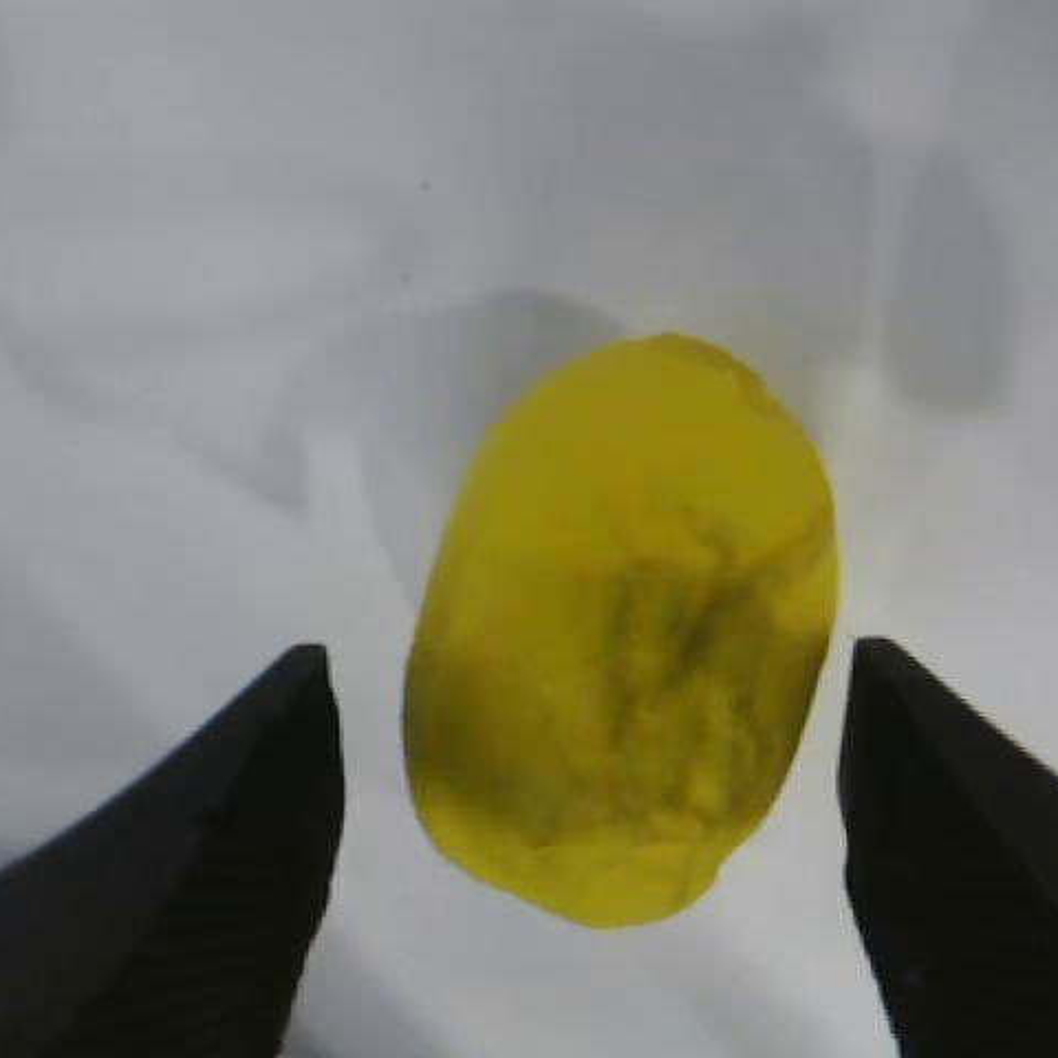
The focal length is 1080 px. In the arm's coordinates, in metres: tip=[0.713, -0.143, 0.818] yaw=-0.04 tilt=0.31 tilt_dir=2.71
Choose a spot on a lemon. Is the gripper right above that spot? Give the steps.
Lemon: at (622, 664)
Spot straight below the gripper: (585, 715)
Offset right in the image ≈ 0.006 m
Offset up in the image ≈ 0.011 m
Image right, in the arm's axes = (cos(yaw), sin(yaw)) = (cos(-0.04), sin(-0.04)) = (0.999, -0.040)
Image up, in the arm's axes = (-sin(yaw), cos(yaw)) = (0.040, 0.999)
Move = offset right * image right + offset up * image up = 0.006 * (0.999, -0.040) + 0.011 * (0.040, 0.999) = (0.006, 0.011) m
Goal = tip + move = (0.713, -0.143) + (0.006, 0.011) = (0.719, -0.132) m
Distance to move = sqrt(0.006^2 + 0.011^2) = 0.013 m
Lined up (within 0.02 m)? 0.013 < 0.02, so yes
